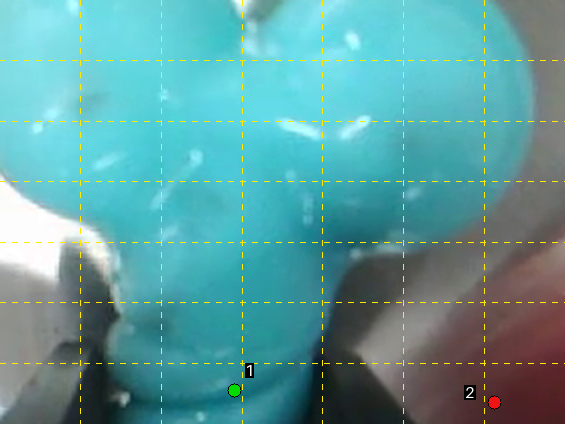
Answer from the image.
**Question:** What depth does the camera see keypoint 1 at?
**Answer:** 4.1 inches.

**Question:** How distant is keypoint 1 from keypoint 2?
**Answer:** 1.8 inches.

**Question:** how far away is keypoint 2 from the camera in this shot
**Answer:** 5.3 inches.

